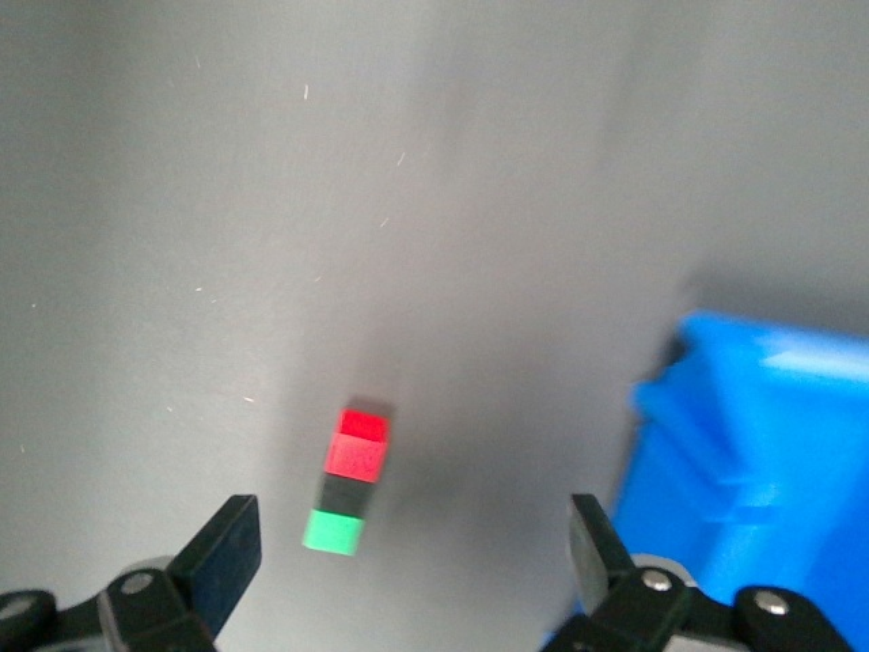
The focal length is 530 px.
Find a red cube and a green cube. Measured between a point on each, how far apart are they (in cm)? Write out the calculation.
Red cube: at (357, 451), depth ≈ 37.3 cm
Green cube: at (333, 533), depth ≈ 39.0 cm
Gap in the image plane ≈ 6.8 cm
Depth gap = 39.0 - 37.3 = 1.7 cm
Straight-line distance = sqrt(gap in the image plane^2 + depth gap^2) = sqrt(6.8^2 + 1.7^2) = 7.0 cm
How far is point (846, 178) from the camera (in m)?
0.385
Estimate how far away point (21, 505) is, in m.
0.401
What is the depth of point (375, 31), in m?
0.319
